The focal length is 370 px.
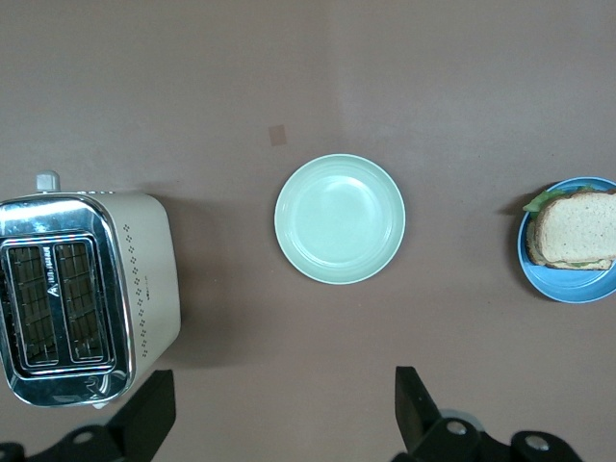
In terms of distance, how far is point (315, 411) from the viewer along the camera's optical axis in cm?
63.1

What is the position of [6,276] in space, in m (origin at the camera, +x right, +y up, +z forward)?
(-0.342, -0.047, 0.415)

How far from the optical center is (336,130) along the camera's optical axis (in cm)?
57.8

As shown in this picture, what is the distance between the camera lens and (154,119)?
0.57 metres

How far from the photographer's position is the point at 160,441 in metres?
0.13

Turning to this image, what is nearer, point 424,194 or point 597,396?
point 424,194

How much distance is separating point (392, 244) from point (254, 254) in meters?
0.22

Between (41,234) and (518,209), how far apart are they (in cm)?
65.9

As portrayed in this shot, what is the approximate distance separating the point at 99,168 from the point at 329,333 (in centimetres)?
45.1

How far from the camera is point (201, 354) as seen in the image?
618mm

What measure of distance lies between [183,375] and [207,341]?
7.4 centimetres

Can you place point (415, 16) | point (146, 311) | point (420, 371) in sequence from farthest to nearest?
1. point (420, 371)
2. point (415, 16)
3. point (146, 311)

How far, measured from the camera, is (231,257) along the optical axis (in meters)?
0.60

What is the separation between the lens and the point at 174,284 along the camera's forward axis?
1.858 ft

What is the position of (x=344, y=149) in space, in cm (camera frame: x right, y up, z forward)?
(5.1, 13.3, 58.1)

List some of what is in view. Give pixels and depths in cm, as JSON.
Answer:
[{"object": "blue plate", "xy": [568, 285], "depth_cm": 60.0}]

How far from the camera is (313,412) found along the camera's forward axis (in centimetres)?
63.1

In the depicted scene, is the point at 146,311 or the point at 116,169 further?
the point at 116,169
